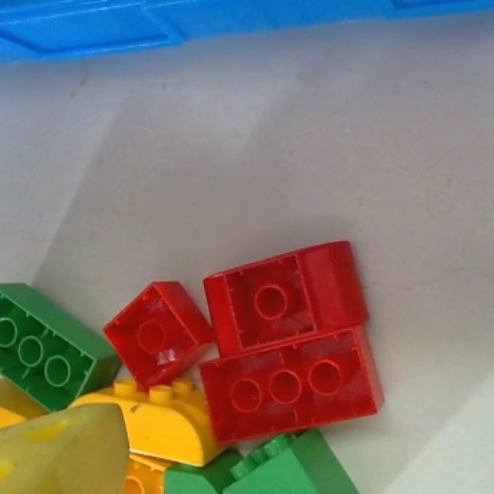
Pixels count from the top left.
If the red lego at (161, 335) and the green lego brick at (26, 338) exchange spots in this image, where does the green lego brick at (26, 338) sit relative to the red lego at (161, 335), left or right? right
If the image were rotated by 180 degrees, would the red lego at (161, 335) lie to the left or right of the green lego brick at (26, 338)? left
